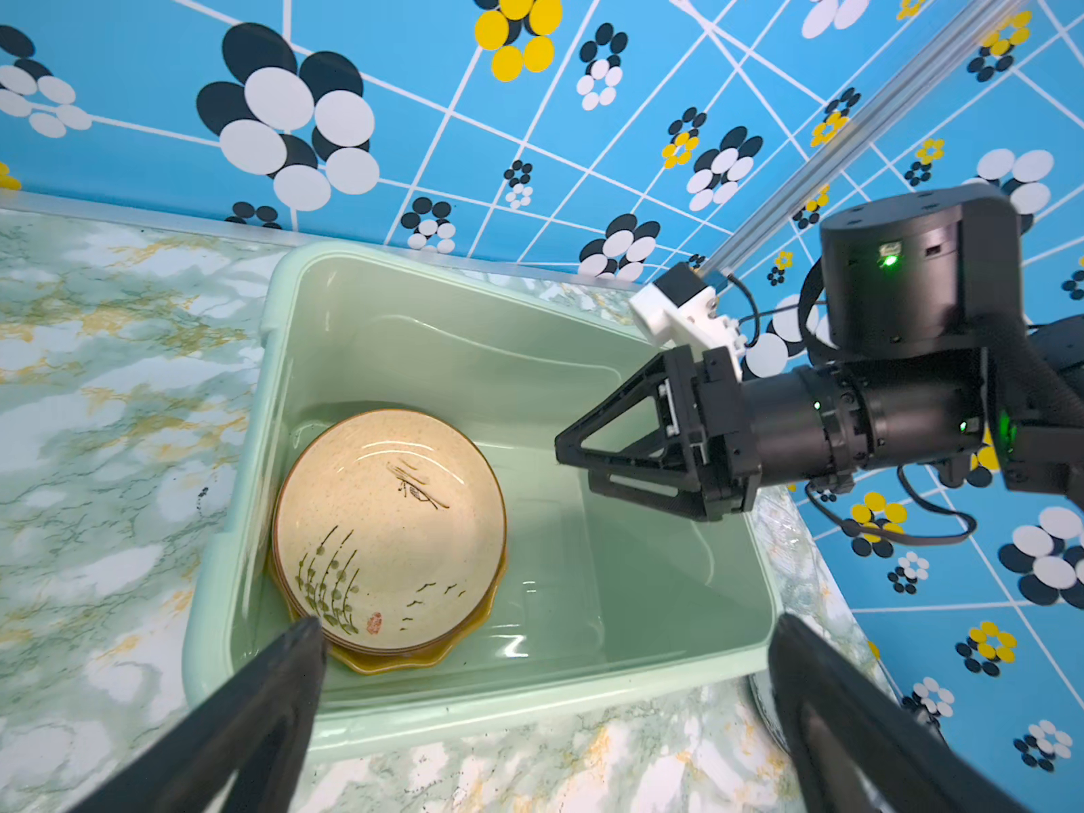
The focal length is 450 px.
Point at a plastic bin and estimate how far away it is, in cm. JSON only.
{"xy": [636, 605], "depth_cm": 44.0}
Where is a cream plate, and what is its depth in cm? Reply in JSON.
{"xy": [392, 523], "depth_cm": 38.1}
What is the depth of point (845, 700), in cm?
7.2
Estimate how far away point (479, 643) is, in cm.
40.2
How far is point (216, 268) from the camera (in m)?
0.446
